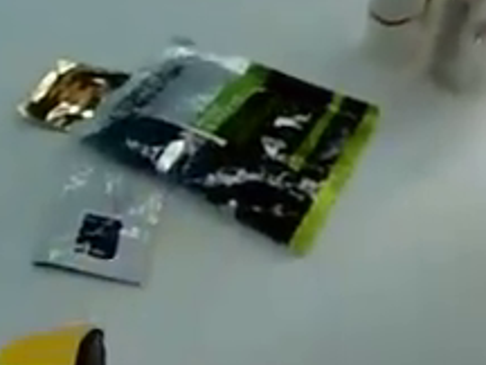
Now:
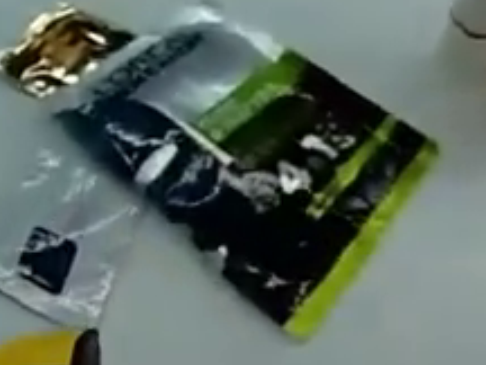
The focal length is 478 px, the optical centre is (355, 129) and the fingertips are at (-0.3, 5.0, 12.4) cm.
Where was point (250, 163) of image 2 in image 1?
[241, 141]
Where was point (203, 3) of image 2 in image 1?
[177, 42]
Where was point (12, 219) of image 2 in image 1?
[62, 216]
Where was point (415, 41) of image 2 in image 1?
[346, 37]
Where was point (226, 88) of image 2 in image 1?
[209, 97]
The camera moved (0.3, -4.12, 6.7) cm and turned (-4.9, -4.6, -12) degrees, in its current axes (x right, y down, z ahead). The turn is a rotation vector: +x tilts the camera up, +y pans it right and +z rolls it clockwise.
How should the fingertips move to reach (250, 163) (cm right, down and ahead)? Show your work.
In image 1: (241, 141)
Lens distortion: small
Corrected for the turn = (241, 141) rotated by (4.9, 4.6, 12) degrees = (285, 81)
Disparity in y = 81 − 163 = -82 px
Pixels from centre = 81 − 129 = -48 px
Depth = (focal length × move down − pixels from centre × move ahead) / disparity = (478 × (-4.12) − (-48) × 6.7) / (-82) = (-1969.36 − (-321.6)) / (-82) = -1647.76 / (-82) = 20.1 cm
Right of the camera = (x − centre x) × depth / focal length = (250 − 355) × 20.1 / 478 = -4.4 cm
Down from the camera = (y − centre y) × depth / focal length = (163 − 129) × 20.1 / 478 = 1.4 cm
Offset = (right, down, depth) − fingertips = (-4.4, 1.4, 20.1) − (-0.3, 5.0, 12.4) = (-4.1, -3.6, 7.7) cm
Between the fingers? no
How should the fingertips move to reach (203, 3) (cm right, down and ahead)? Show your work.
In image 1: (177, 42)
Lens distortion: too large to triangulate
Depth by eye ≈ 26.1 cm
Right of the camera ≈ -8.9 cm
Down from the camera ≈ -7.3 cm
Offset = (right, down, depth) − fingertips = (-8.9, -7.3, 26.1) − (-0.3, 5.0, 12.4) = (-8.6, -12.3, 13.7) cm
Between the fingers? no
